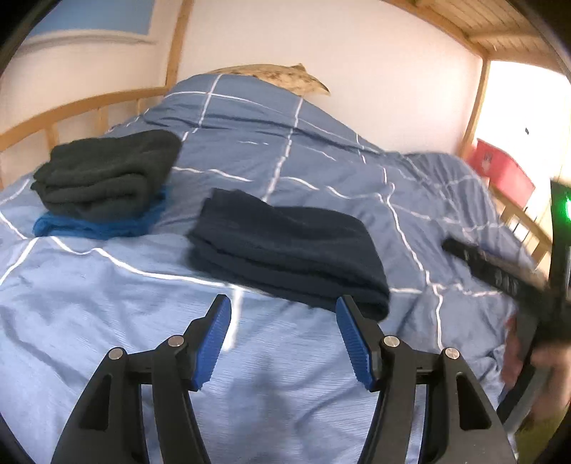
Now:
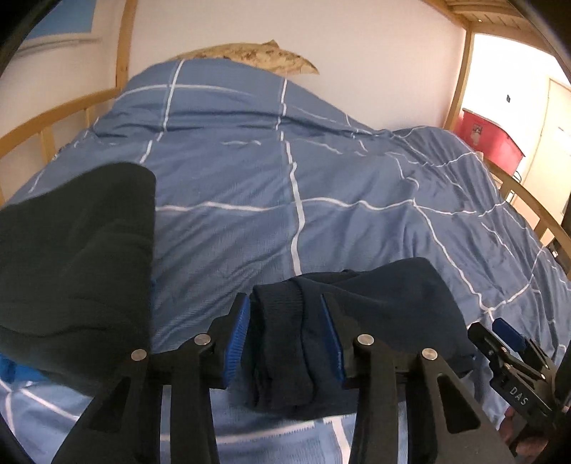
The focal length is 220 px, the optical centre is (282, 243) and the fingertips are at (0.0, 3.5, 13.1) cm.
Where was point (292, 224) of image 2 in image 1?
[263, 188]
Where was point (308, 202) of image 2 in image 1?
[281, 178]
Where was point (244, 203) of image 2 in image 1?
[237, 175]
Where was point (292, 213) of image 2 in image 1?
[265, 182]
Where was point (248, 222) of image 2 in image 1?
[234, 185]
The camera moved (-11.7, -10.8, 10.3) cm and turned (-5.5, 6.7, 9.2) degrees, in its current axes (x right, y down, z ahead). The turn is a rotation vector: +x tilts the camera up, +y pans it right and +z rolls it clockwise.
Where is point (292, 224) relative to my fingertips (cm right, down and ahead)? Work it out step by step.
Same point in image 1: (263, 188)
Lens distortion: small
Corrected for the turn = (263, 188) rotated by (5.5, -6.7, -9.2) degrees = (225, 170)
Parallax in x = 225 − 292 = -67 px
Pixels from centre = 225 − 282 = -57 px
Depth = (focal length × move right − pixels from centre × move ahead) ÷ parallax = (220 × (-11.7) − (-57) × 10.3) ÷ (-67) = (-2574 − (-587.1)) ÷ (-67) = -1986.9 ÷ (-67) = 29.7 cm
Right of the camera = (x − centre x) × depth ÷ focal length = (292 − 282) × 29.7 ÷ 220 = 1.4 cm
Down from the camera = (y − centre y) × depth ÷ focal length = (224 − 243) × 29.7 ÷ 220 = -2.6 cm
From the fingertips = (right, down, depth) − fingertips = (1.4, -2.6, 29.7) − (0.0, 3.5, 13.1) = (1.4, -6.1, 16.6) cm
If I closed now, would that point be between the fingertips? no
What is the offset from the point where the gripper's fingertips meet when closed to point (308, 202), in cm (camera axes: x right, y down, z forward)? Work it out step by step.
Same point in image 1: (281, 178)
Lens distortion: small
Corrected for the turn = (281, 178) rotated by (5.5, -6.7, -9.2) degrees = (242, 157)
Parallax in x = 242 − 308 = -66 px
Pixels from centre = 242 − 282 = -40 px
Depth = (focal length × move right − pixels from centre × move ahead) ÷ parallax = (220 × (-11.7) − (-40) × 10.3) ÷ (-66) = (-2574 − (-412)) ÷ (-66) = -2162 ÷ (-66) = 32.8 cm
Right of the camera = (x − centre x) × depth ÷ focal length = (308 − 282) × 32.8 ÷ 220 = 3.9 cm
Down from the camera = (y − centre y) × depth ÷ focal length = (202 − 243) × 32.8 ÷ 220 = -6.1 cm
From the fingertips = (right, down, depth) − fingertips = (3.9, -6.1, 32.8) − (0.0, 3.5, 13.1) = (3.9, -9.6, 19.7) cm
If I closed now, would that point be between the fingertips? no
